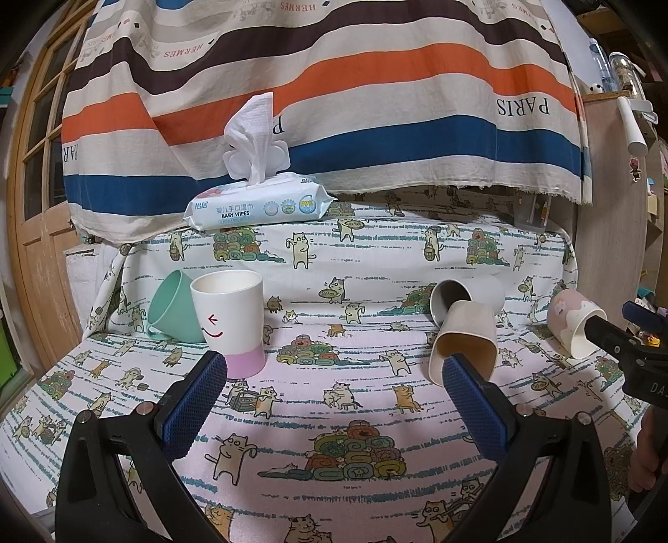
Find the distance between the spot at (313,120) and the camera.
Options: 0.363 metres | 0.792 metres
0.363 metres
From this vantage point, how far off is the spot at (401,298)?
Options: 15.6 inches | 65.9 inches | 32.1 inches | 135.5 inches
15.6 inches
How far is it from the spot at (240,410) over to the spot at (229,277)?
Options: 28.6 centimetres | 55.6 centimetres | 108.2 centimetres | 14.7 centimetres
14.7 centimetres
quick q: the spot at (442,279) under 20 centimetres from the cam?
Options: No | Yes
No
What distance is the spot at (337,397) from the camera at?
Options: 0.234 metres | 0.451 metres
0.234 metres
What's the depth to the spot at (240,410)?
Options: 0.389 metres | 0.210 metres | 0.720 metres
0.210 metres
